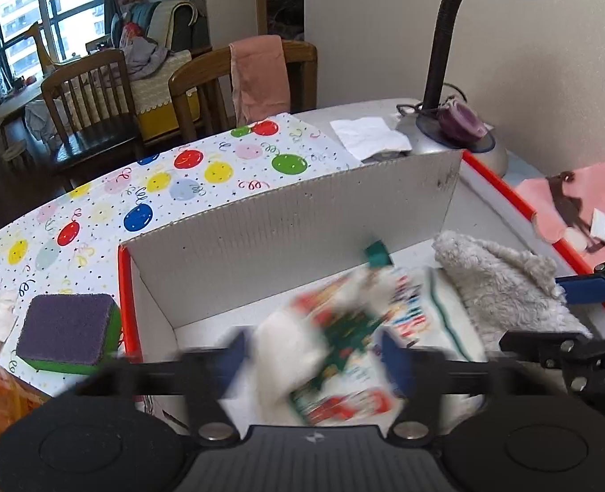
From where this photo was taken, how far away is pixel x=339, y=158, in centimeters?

43.3 cm.

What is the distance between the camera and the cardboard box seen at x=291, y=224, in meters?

0.241 m.

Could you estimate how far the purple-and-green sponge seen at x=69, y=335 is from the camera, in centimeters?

23.0 cm.

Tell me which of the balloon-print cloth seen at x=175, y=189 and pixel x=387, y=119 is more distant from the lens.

Pixel x=387, y=119.

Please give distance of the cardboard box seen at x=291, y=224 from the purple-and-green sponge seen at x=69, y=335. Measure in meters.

0.218 m.

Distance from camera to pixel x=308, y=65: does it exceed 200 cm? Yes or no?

No.

